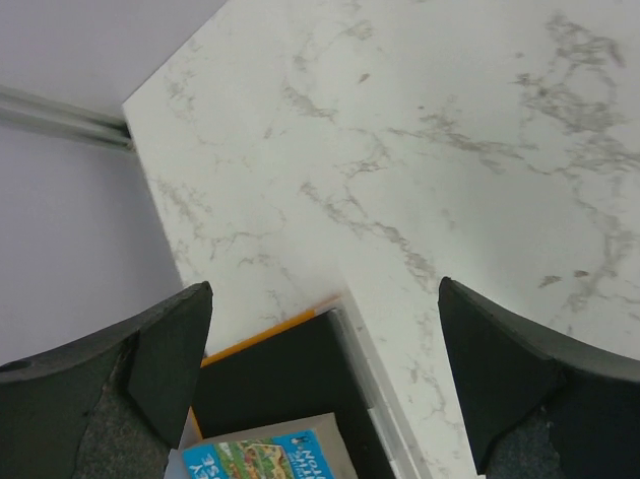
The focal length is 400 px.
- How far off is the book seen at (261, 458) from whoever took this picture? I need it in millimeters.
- 360 mm.
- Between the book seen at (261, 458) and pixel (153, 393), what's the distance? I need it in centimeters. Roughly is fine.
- 30 cm.
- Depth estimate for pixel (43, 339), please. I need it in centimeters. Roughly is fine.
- 37 cm.
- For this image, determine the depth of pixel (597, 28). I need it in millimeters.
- 273 mm.
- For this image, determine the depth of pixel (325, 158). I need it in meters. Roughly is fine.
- 0.38 m.
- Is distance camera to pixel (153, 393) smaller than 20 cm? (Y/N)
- Y.
